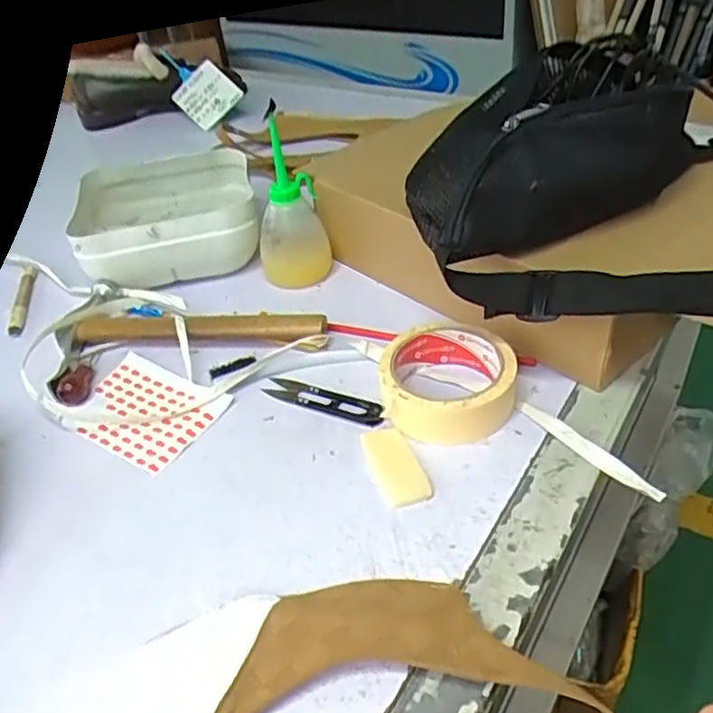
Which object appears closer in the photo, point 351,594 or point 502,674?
point 502,674

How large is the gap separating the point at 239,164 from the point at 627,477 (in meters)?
0.512

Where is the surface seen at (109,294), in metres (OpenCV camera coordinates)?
(-0.228, -0.058, 0.610)

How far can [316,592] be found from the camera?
0.376 meters

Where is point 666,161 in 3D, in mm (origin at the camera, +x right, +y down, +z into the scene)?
(237, -150, 506)

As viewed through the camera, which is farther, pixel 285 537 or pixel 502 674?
pixel 285 537

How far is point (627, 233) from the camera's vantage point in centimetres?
49.9

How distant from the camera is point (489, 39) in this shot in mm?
2250

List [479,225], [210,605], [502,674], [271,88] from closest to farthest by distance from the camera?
[502,674] → [210,605] → [479,225] → [271,88]

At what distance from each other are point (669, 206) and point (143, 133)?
0.798m

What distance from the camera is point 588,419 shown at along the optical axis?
463 mm

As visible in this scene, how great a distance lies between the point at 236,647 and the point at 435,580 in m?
0.116

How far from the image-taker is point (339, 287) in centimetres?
62.6

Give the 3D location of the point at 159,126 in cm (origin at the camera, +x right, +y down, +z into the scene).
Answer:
(-30.0, -35.1, 100.9)

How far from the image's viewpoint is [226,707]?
32.5 centimetres

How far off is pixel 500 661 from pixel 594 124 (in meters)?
0.345

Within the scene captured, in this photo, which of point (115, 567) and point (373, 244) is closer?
point (115, 567)

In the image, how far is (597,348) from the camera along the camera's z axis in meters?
0.470

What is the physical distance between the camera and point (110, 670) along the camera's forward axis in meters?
0.355

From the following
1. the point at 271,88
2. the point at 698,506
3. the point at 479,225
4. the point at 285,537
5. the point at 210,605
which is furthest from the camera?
the point at 698,506

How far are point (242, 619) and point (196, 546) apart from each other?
72 millimetres

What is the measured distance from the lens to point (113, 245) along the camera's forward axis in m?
0.610

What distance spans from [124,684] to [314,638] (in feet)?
0.341
